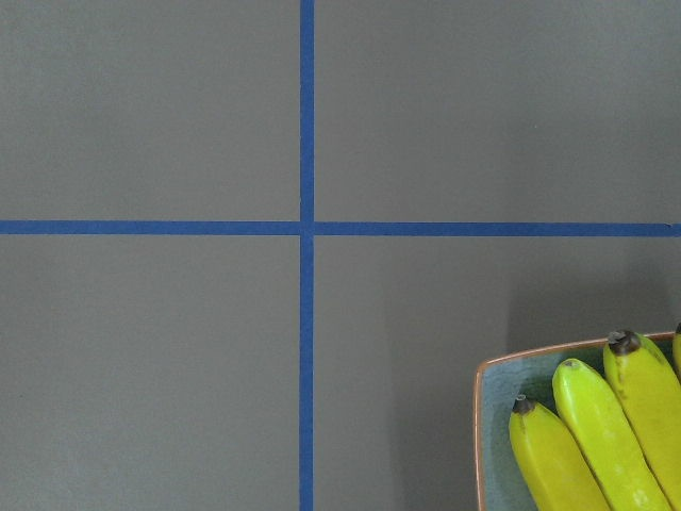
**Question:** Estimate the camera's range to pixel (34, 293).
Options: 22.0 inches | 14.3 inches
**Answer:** 14.3 inches

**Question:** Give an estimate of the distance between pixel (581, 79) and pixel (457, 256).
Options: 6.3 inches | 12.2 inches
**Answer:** 6.3 inches

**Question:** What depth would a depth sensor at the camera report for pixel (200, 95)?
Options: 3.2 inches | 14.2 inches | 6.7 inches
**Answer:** 14.2 inches

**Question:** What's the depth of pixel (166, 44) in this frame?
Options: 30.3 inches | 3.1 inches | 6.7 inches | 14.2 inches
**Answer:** 14.2 inches

